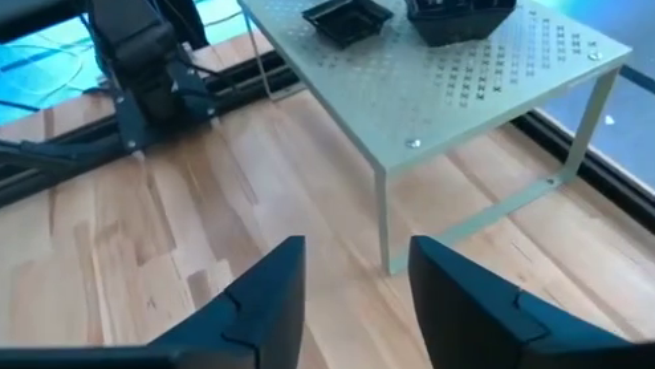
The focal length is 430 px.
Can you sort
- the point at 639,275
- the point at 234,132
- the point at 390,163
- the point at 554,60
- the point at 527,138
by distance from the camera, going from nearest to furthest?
the point at 390,163 → the point at 554,60 → the point at 639,275 → the point at 527,138 → the point at 234,132

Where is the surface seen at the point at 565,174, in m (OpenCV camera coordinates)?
(0.249, -0.010, 0.451)

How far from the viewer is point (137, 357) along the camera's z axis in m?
0.04

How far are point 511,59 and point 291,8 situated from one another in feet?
0.74

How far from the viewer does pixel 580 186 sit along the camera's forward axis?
44.3cm

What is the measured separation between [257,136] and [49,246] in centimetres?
27.0

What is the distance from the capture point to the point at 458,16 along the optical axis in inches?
13.43

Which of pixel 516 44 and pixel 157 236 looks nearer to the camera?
pixel 516 44

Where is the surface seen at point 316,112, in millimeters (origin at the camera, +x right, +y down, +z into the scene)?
(-15, -96, 569)

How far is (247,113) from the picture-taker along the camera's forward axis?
584mm

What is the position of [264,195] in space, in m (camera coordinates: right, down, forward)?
(-0.071, 0.013, 0.487)

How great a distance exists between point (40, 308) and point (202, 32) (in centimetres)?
60.1

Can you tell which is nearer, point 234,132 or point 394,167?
point 394,167

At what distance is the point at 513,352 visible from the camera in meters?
0.06

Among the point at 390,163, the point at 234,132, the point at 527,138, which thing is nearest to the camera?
the point at 390,163

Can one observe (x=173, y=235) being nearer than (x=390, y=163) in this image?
No

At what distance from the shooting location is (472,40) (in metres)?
0.37

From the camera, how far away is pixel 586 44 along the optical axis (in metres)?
0.35

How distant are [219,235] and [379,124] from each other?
23.1cm

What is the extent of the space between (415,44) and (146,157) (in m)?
0.37

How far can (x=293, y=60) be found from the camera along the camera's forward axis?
383mm

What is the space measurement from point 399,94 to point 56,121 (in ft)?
1.76

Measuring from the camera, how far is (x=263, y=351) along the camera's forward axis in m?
0.06
